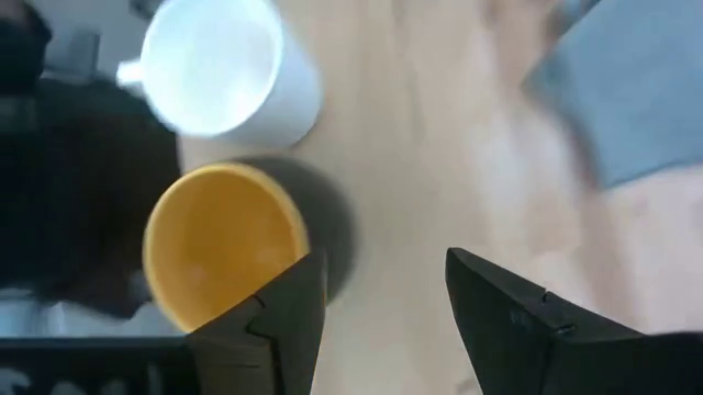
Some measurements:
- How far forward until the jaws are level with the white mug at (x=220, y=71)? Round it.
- The white mug at (x=220, y=71): 5 inches.
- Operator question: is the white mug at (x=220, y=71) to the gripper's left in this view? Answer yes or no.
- Yes.
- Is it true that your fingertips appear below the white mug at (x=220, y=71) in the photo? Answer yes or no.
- Yes.
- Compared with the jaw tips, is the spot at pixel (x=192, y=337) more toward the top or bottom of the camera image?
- The spot at pixel (x=192, y=337) is nearer the bottom of the camera image than the jaw tips.
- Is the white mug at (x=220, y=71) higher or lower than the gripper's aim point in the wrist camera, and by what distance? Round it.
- 2 inches up in the wrist view.
